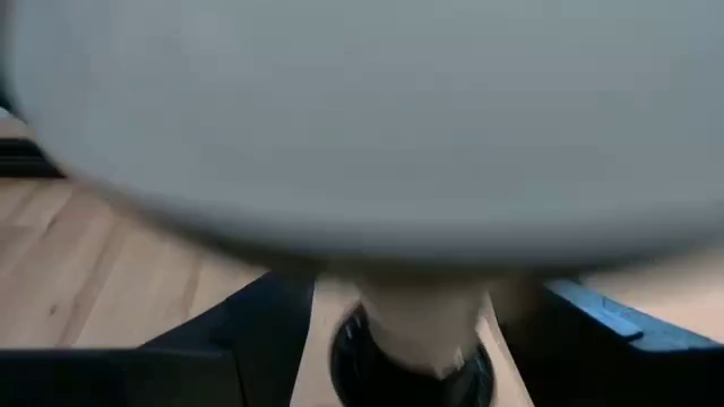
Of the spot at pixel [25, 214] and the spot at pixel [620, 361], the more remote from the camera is the spot at pixel [25, 214].
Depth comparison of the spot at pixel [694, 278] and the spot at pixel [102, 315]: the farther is the spot at pixel [694, 278].
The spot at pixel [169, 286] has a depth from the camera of 37.5cm.
